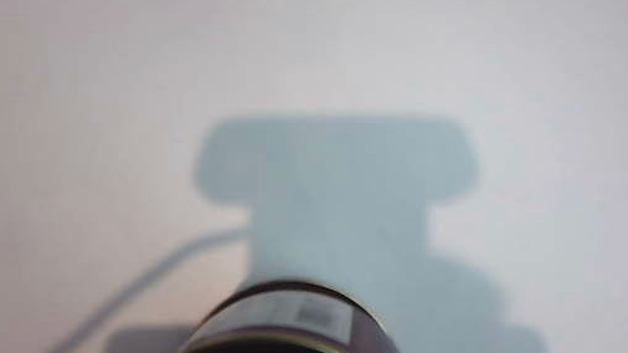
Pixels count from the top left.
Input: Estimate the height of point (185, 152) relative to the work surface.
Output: 0.000 meters.
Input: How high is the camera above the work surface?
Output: 0.176 meters.
